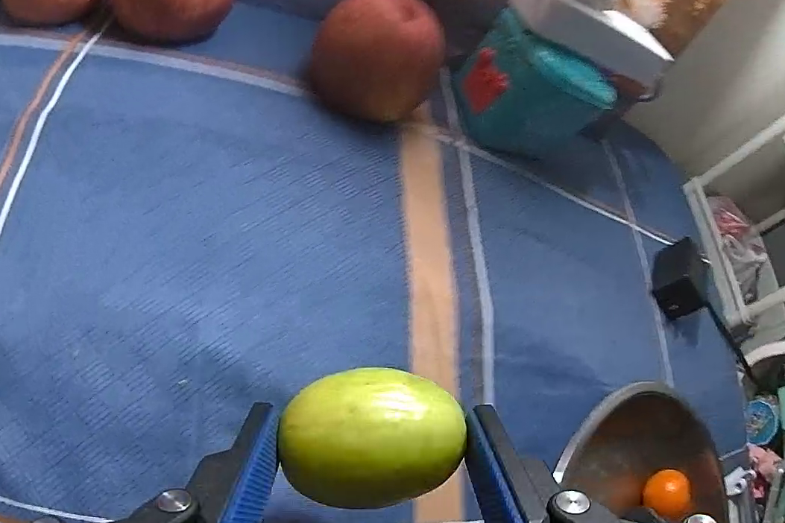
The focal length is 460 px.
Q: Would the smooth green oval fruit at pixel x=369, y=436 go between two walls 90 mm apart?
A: yep
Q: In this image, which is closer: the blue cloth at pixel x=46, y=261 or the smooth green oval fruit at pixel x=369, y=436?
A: the smooth green oval fruit
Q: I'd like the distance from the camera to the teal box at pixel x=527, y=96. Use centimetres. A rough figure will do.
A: 26 cm
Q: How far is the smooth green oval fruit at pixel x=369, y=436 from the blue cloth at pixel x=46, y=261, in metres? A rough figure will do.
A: 0.14 m
